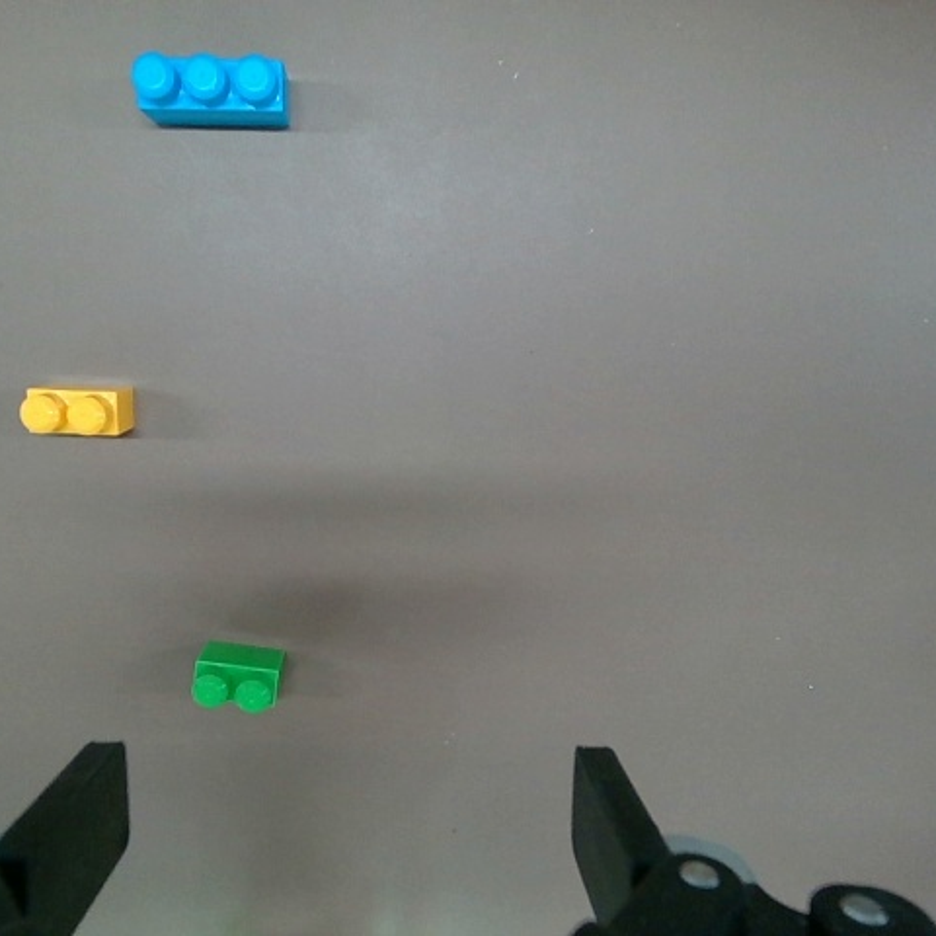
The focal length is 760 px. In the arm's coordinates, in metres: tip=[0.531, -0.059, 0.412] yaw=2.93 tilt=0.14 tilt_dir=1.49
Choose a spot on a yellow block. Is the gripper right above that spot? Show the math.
Yellow block: at (55, 410)
Going straight down, the gripper lands at: (377, 433)
Offset right in the image: about -0.217 m
Offset up in the image: about 0.031 m
Image right, in the arm's axes = (cos(yaw), sin(yaw)) = (cos(2.93), sin(2.93)) = (-0.978, 0.210)
Image up, in the arm's axes = (-sin(yaw), cos(yaw)) = (-0.210, -0.978)
Move = offset right * image right + offset up * image up = -0.217 * (-0.978, 0.210) + 0.031 * (-0.210, -0.978) = (0.206, -0.076) m
Target = tip + move = (0.531, -0.059) + (0.206, -0.076) = (0.737, -0.135) m
Distance to move = sqrt(0.206^2 + (-0.076)^2) = 0.220 m
Lined up (within 0.02 m)? 0.220 >= 0.02, so no
